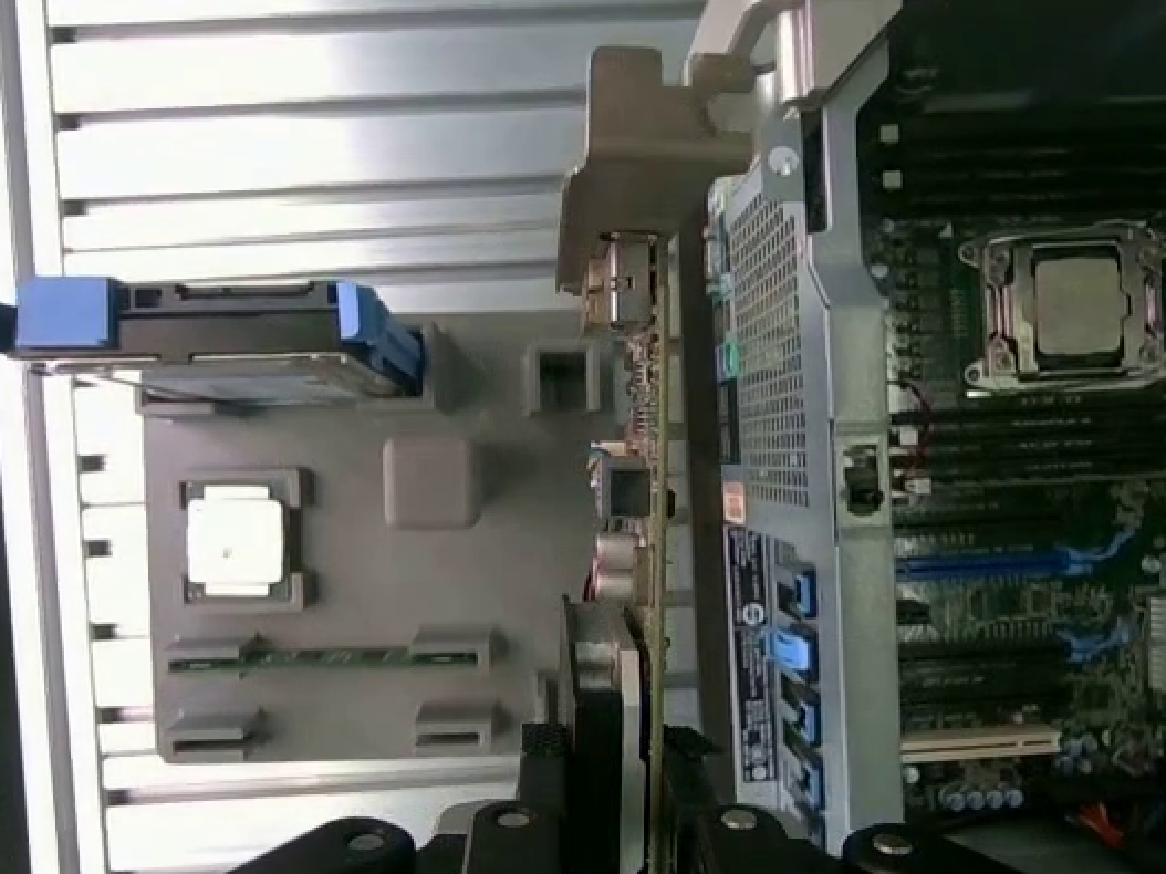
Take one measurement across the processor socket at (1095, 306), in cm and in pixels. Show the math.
Real size ~ 8.2 cm
Edges: (986, 313), (1160, 303)
Size in the image = sqrt((1160 - 986)**2 + (313 - 303)**2) = 174 px
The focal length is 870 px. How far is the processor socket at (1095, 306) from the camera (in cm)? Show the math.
Distance = focal length * real size / size in the image = 870 * 8.2 / 174 = 41.0 cm
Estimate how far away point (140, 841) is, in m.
0.417
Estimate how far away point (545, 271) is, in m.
0.413
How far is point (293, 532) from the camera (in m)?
0.400
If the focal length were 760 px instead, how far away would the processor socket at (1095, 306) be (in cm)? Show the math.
Distance = focal length * real size / size in the image = 760 * 8.2 / 174 = 35.8 cm
